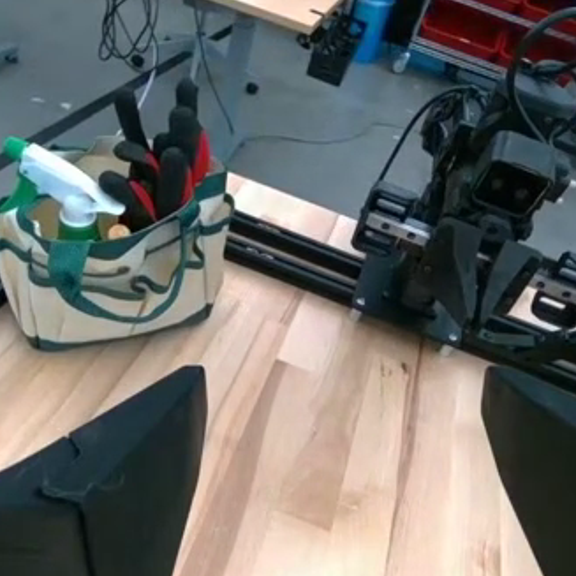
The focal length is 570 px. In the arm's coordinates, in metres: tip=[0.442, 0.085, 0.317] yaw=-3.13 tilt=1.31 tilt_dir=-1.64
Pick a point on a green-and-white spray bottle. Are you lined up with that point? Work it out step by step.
Green-and-white spray bottle: pixel (53, 177)
Going straight down, the gripper lands: below the image
Offset right in the image ≈ -0.160 m
Offset up in the image ≈ 0.317 m
Image right, in the arm's axes = (cos(yaw), sin(yaw)) = (cos(-3.13), sin(-3.13)) = (-1.000, -0.012)
Image up, in the arm's axes = (-sin(yaw), cos(yaw)) = (0.012, -1.000)
Move = offset right × image right + offset up × image up = -0.160 × (-1.000, -0.012) + 0.317 × (0.012, -1.000) = (0.164, -0.315) m
Goal = tip + move = (0.442, 0.085) + (0.164, -0.315) = (0.606, -0.230) m
Distance to move = √(0.164² + (-0.315)²) = 0.355 m
Lined up (within 0.02 m)? 0.355 ≥ 0.02, so no
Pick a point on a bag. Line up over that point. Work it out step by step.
Bag: pixel (111, 289)
Going straight down, the gripper lands: below the image
Offset right in the image ≈ -0.104 m
Offset up in the image ≈ 0.280 m
Image right, in the arm's axes = (cos(yaw), sin(yaw)) = (cos(-3.13), sin(-3.13)) = (-1.000, -0.012)
Image up, in the arm's axes = (-sin(yaw), cos(yaw)) = (0.012, -1.000)
Move = offset right × image right + offset up × image up = -0.104 × (-1.000, -0.012) + 0.280 × (0.012, -1.000) = (0.107, -0.279) m
Goal = tip + move = (0.442, 0.085) + (0.107, -0.279) = (0.549, -0.194) m
Distance to move = √(0.107² + (-0.279)²) = 0.299 m
Lined up before moving (within 0.02 m)? 0.299 ≥ 0.02, so no
